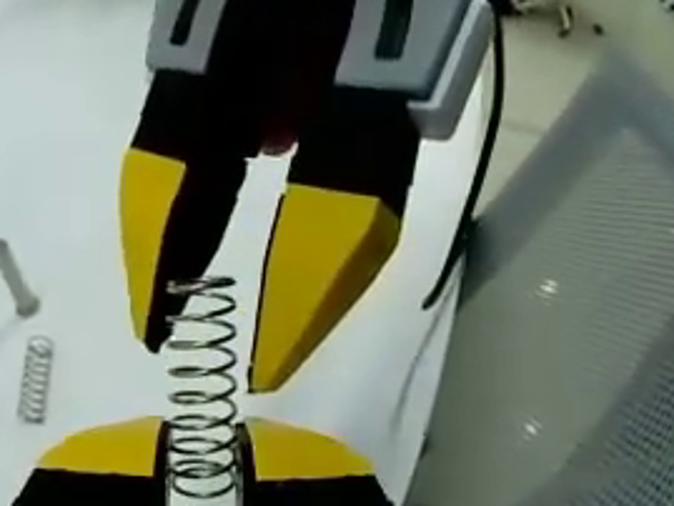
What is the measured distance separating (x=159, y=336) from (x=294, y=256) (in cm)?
4.2

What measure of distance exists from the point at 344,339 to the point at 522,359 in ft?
0.35

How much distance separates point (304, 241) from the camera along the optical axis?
0.357 feet

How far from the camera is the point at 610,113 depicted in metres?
0.28

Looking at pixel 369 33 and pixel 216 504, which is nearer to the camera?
pixel 369 33

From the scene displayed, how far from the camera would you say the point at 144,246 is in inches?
4.74

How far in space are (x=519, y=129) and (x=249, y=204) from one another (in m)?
2.05

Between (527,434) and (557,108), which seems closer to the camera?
(527,434)

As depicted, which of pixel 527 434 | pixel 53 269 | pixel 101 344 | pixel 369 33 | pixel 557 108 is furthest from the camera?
pixel 557 108

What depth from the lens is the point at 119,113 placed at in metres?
0.47

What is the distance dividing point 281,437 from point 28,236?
32.3cm

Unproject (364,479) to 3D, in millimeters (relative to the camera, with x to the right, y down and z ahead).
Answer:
(6, 39, 86)

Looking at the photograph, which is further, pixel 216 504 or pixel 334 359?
pixel 334 359

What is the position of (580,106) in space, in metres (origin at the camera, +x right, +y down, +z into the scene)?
(0.163, -0.087, 0.312)

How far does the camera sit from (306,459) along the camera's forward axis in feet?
0.30

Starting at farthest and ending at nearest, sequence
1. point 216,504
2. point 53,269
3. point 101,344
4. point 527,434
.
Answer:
point 53,269, point 101,344, point 527,434, point 216,504

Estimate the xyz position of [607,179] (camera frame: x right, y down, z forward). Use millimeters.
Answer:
(161, -36, 281)

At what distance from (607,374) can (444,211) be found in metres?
0.19

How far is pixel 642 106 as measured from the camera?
0.26 metres

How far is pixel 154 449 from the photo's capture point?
89mm

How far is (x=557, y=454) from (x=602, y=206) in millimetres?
136

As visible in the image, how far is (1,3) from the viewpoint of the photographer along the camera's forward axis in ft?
2.44

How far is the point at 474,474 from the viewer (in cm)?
25.4
